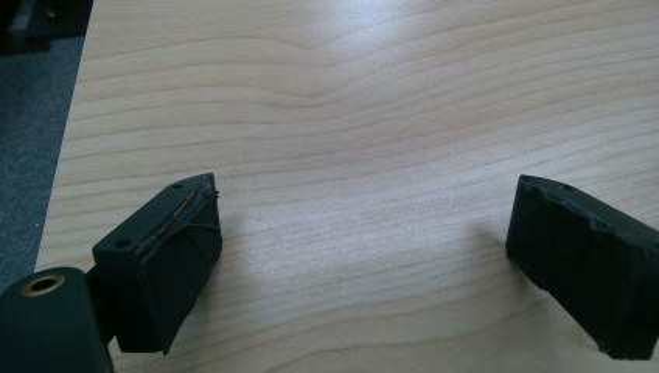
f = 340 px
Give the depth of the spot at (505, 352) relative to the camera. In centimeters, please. 8.9 cm.
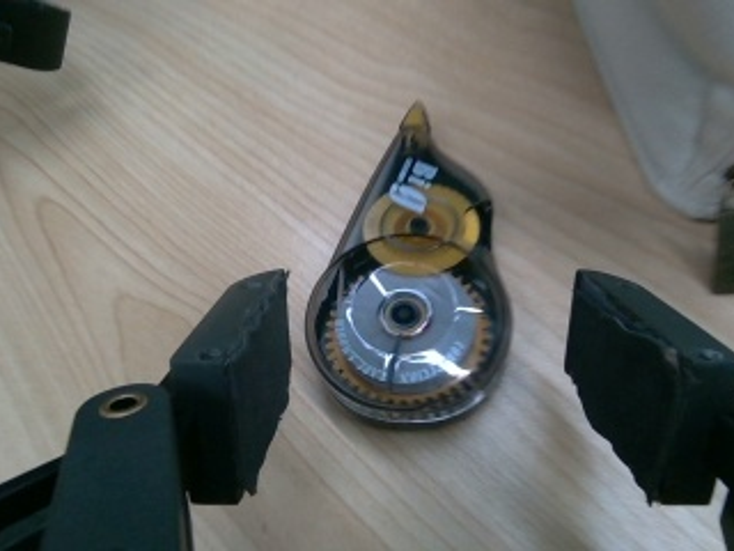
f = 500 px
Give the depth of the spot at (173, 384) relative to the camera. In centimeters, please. 6.8 cm.
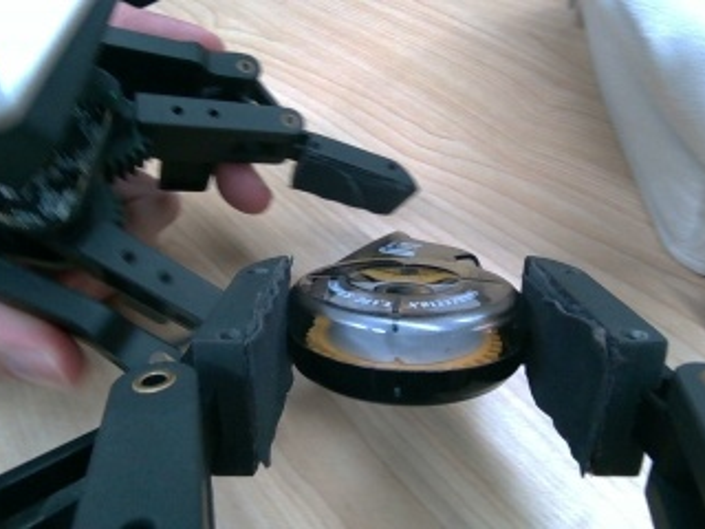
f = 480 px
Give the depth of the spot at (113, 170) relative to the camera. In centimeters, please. 13.6 cm.
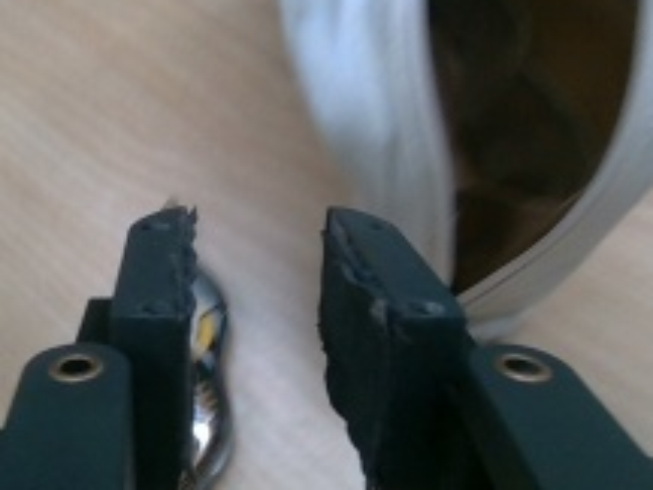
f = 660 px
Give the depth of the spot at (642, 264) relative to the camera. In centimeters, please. 22.8 cm.
